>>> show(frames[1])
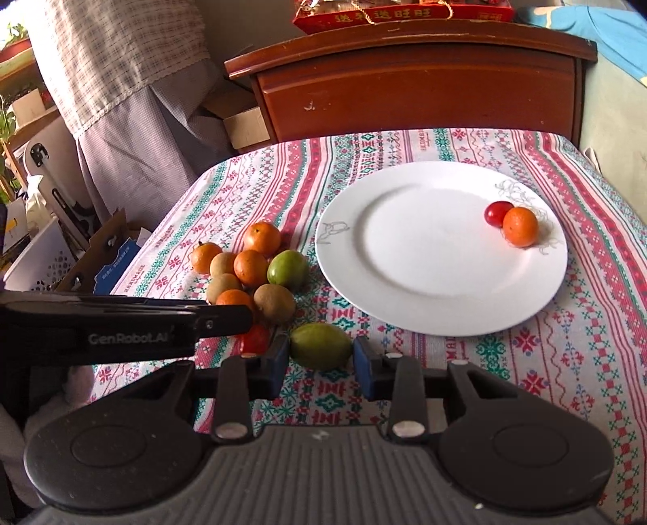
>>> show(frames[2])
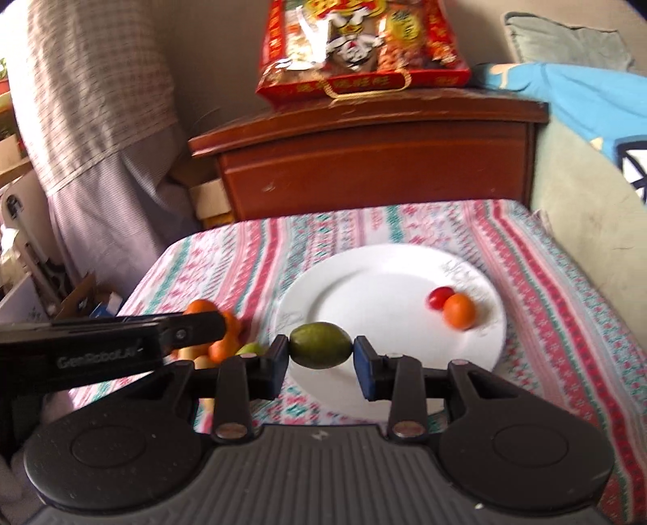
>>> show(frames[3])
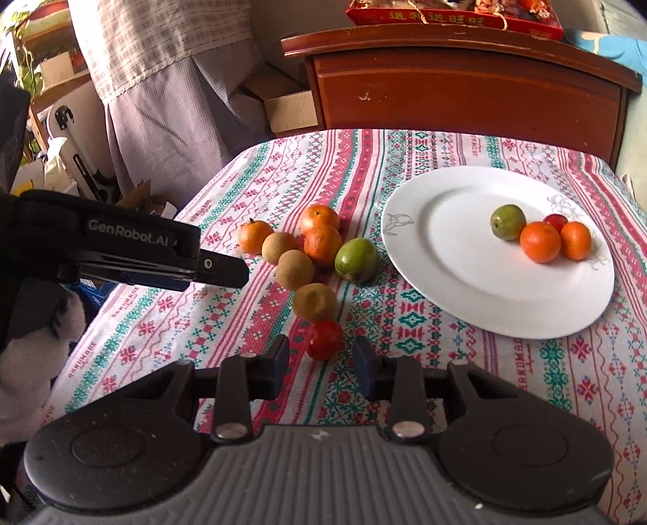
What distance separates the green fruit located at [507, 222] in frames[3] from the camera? 0.194 meters
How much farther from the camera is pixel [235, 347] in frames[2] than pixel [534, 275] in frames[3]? 0.069 meters
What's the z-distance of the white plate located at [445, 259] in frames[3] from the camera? 0.206 meters
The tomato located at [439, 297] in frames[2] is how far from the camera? 0.248 meters
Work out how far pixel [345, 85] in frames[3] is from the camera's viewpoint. 0.339 meters
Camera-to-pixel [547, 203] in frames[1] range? 0.225 meters
